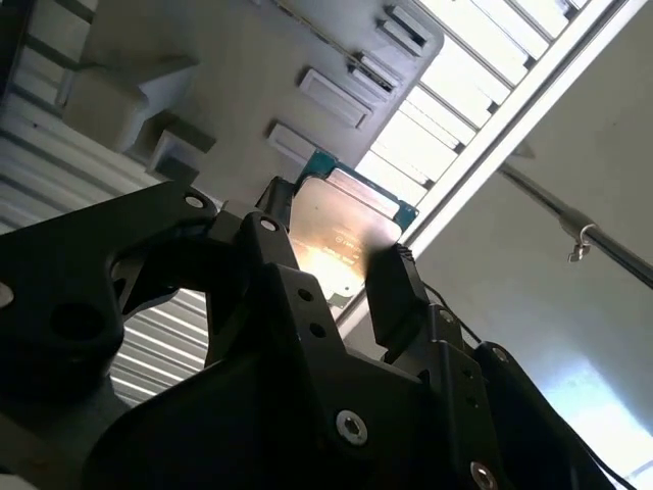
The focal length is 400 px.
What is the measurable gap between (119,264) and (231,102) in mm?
259

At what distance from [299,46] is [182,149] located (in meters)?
0.122

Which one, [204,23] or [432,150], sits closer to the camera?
[204,23]

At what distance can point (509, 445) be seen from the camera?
95 mm

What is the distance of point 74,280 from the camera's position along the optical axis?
0.067 metres

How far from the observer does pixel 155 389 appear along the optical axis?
47.0 centimetres

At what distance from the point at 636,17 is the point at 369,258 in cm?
132.2

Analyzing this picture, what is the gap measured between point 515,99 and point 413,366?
0.974 feet

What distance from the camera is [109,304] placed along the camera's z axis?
66 mm

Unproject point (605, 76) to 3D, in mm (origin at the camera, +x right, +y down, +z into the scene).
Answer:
(769, -463, 1098)

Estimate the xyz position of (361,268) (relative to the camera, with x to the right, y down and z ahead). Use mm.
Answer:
(14, 9, 154)

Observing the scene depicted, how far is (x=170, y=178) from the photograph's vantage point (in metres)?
0.305

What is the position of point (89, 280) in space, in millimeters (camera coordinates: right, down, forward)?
(-40, 6, 68)

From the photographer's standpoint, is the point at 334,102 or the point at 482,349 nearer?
the point at 482,349

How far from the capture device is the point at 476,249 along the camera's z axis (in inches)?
53.57

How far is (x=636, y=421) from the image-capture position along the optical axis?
185.5 cm

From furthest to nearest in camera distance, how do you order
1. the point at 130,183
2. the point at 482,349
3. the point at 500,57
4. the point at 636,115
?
the point at 636,115 > the point at 130,183 > the point at 500,57 > the point at 482,349

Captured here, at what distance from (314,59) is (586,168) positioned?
4.065 ft

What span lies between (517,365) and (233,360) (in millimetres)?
79

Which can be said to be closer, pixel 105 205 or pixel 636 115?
pixel 105 205

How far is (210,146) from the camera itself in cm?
31.3

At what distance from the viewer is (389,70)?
0.991ft

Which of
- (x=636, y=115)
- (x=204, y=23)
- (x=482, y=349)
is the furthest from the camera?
(x=636, y=115)
